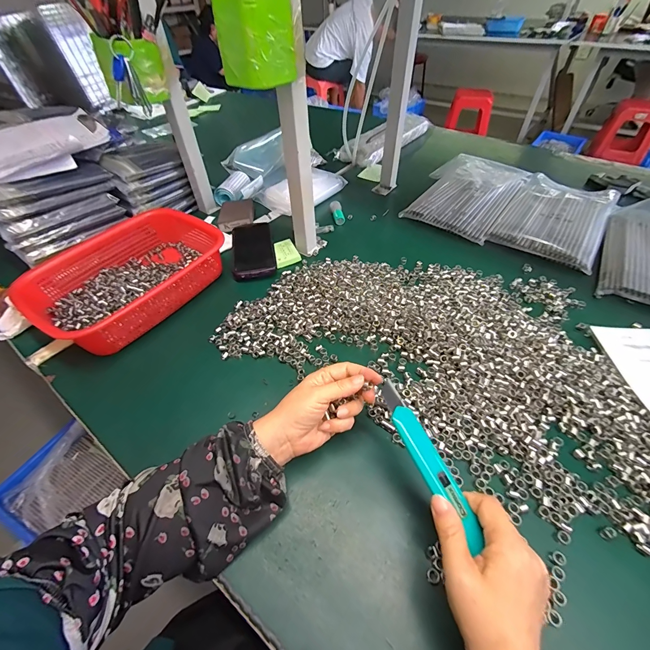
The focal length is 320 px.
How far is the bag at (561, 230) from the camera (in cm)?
66.8
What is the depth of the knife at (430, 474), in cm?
27.5
